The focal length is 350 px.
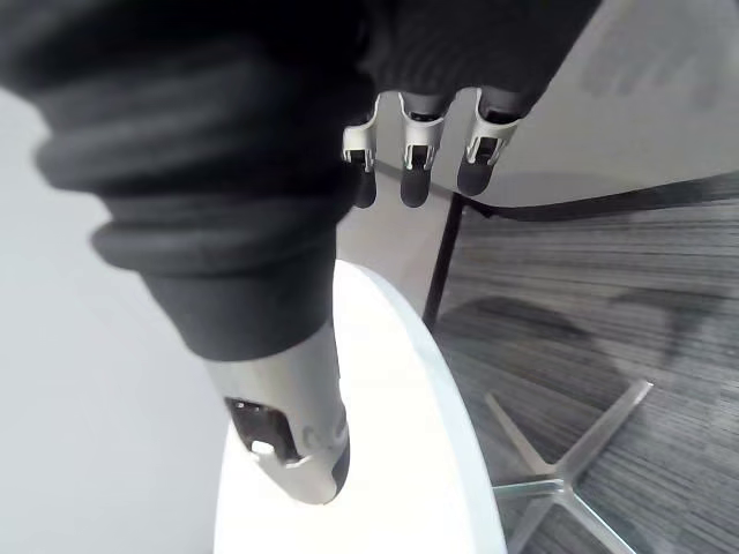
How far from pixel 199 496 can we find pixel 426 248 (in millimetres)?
836

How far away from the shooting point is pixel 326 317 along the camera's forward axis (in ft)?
0.215

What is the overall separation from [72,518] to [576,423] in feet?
3.174

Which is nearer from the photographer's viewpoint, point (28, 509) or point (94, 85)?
point (94, 85)

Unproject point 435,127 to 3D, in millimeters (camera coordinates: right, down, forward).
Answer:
(30, -62, 134)

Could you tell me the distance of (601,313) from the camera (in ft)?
2.030

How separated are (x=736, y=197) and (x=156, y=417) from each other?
42.12 inches

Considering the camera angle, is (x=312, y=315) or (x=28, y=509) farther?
(x=28, y=509)

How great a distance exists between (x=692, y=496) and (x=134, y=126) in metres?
0.728

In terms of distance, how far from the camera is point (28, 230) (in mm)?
598

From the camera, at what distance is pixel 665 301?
0.545 meters

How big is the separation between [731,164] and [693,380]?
30.0 cm

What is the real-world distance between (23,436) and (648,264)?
112.2 centimetres

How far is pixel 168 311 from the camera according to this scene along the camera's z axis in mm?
61

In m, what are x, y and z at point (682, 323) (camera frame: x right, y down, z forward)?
(0.490, 0.049, 0.523)

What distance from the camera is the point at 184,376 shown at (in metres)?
0.753

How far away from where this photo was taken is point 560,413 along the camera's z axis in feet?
2.100

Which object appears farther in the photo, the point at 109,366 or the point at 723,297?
the point at 109,366

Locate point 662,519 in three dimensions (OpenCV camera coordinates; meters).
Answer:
(0.444, 0.333, 0.501)

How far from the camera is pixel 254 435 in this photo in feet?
0.215

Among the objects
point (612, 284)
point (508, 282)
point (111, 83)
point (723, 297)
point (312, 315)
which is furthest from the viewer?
point (508, 282)

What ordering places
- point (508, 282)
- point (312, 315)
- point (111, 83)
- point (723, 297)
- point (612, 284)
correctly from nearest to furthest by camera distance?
point (111, 83)
point (312, 315)
point (723, 297)
point (612, 284)
point (508, 282)

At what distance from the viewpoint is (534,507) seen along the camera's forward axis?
0.619 meters
